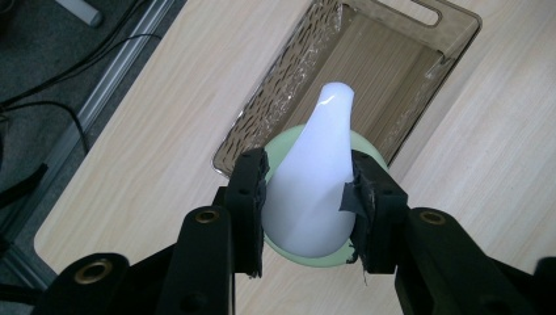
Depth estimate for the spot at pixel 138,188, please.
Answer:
39.6 cm
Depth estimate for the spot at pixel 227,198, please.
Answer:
7.9 cm
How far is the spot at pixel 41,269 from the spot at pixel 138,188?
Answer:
112.7 cm
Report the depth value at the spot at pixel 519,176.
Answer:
31.5 cm
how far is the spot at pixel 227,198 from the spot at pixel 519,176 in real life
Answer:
36.9 cm
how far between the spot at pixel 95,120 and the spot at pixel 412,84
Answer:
117.8 cm
